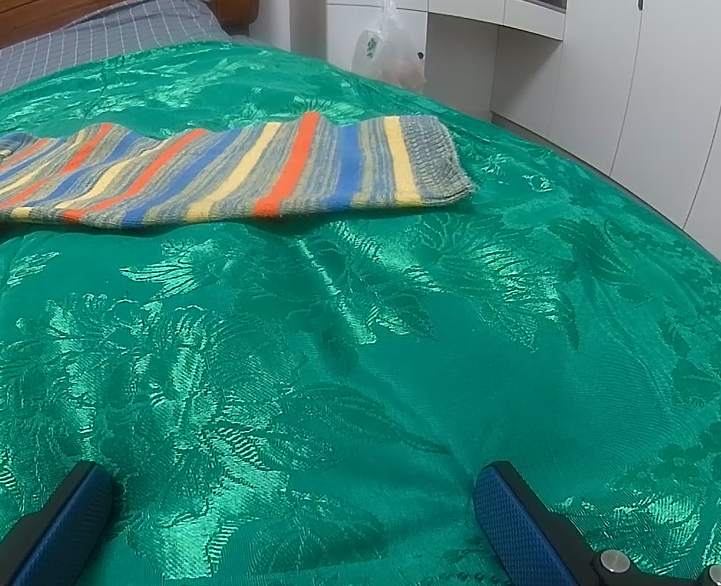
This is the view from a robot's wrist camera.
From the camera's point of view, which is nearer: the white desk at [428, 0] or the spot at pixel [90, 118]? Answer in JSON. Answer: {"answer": "spot at pixel [90, 118]"}
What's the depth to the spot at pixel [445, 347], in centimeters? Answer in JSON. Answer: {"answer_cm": 12.7}
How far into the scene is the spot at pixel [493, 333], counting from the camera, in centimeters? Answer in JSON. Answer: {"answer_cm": 13.3}
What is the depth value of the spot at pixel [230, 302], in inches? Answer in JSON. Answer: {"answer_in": 5.3}
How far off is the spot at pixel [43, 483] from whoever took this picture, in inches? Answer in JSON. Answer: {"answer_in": 3.0}
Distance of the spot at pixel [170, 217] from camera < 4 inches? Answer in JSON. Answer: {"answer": false}
